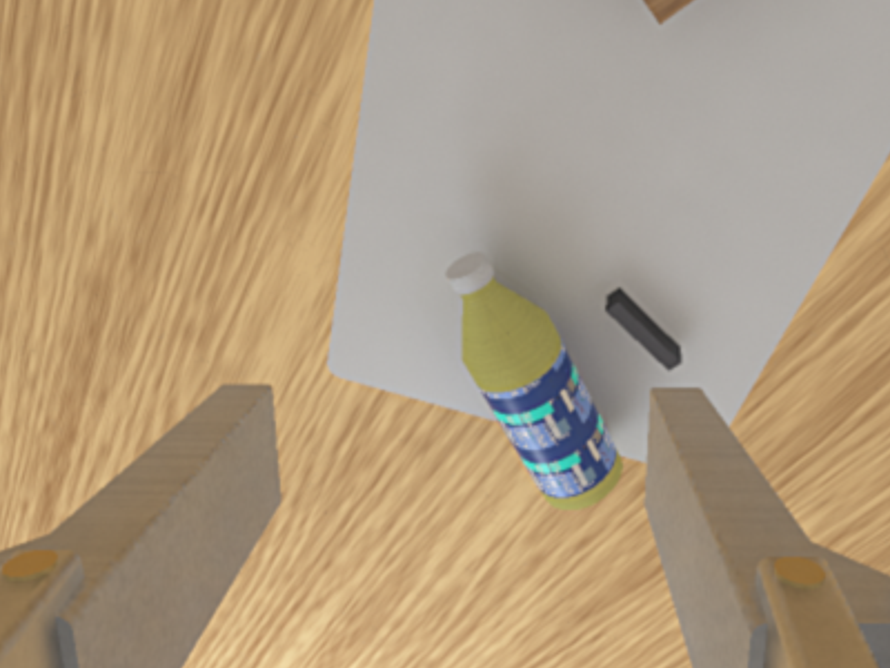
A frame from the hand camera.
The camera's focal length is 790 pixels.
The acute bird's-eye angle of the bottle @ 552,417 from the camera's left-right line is 62°.
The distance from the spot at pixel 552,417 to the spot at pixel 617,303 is 92 mm.
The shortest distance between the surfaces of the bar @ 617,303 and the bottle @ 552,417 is 37 mm.
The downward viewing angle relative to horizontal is 50°.
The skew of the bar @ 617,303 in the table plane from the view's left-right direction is 42°.
